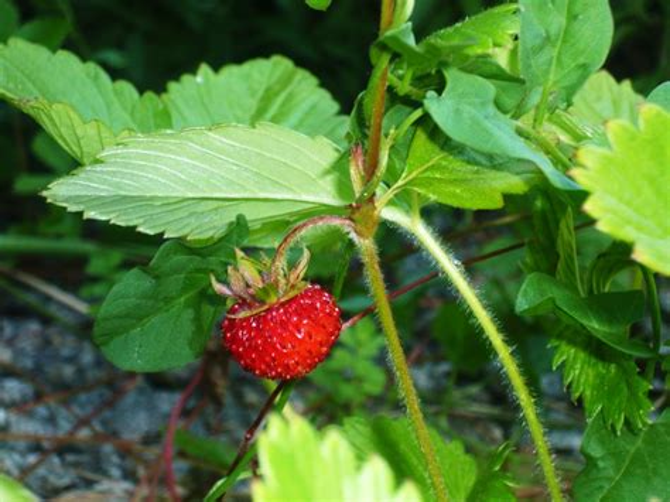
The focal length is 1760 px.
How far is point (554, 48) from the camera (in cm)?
18.2
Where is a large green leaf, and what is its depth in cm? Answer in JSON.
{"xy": [207, 181], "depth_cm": 18.4}
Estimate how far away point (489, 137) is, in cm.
16.6
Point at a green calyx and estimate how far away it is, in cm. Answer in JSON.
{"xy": [260, 283], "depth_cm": 18.4}
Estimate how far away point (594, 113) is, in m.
0.23
